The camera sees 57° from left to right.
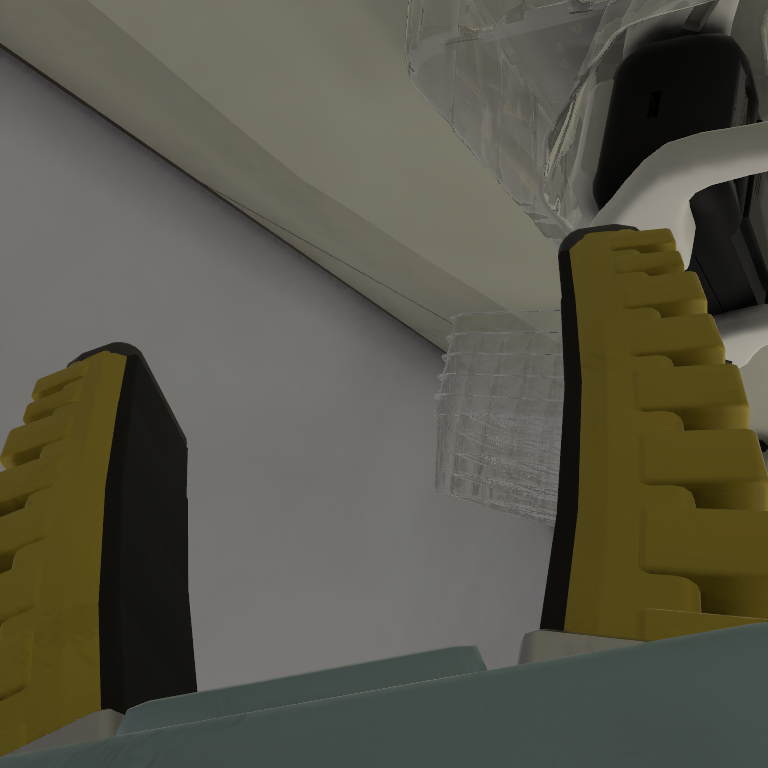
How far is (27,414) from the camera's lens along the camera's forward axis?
4.85 inches

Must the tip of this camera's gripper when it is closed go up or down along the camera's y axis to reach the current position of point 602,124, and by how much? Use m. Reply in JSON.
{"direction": "up", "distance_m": 0.076}

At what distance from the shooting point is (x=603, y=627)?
0.204ft

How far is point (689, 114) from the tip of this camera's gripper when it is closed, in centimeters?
12.8

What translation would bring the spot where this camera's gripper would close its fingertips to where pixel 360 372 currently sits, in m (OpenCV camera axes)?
(-0.018, -0.006, 0.548)

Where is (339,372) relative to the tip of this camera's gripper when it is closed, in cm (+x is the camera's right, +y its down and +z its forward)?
(-3.7, -0.6, 52.1)

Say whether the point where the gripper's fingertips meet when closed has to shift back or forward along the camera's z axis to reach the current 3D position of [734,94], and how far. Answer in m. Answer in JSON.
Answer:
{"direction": "forward", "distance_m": 0.060}

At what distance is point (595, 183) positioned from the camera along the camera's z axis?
0.21 meters

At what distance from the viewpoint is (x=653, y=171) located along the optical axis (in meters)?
0.17

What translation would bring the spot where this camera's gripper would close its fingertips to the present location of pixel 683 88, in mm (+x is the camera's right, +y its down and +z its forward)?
(90, -79, 59)

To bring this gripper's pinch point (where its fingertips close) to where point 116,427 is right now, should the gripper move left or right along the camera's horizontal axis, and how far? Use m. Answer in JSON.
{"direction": "left", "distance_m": 0.039}

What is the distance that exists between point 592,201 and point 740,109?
0.05 m

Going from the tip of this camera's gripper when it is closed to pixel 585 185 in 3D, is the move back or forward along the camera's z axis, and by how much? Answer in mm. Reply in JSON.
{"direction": "forward", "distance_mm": 79}

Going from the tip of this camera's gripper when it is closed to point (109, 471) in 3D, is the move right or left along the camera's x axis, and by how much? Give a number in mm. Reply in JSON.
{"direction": "left", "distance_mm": 36}

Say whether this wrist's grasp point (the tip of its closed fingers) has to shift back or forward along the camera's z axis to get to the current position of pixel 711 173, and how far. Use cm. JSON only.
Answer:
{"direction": "forward", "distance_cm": 2.0}

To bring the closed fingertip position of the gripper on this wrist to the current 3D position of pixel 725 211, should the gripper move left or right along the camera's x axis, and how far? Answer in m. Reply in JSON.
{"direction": "right", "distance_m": 0.104}

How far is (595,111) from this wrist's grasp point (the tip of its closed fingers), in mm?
135

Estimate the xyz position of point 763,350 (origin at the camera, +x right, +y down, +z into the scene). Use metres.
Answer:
(0.302, -0.027, 0.559)

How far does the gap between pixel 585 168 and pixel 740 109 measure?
0.04 m

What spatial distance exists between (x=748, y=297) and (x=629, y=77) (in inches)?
3.66
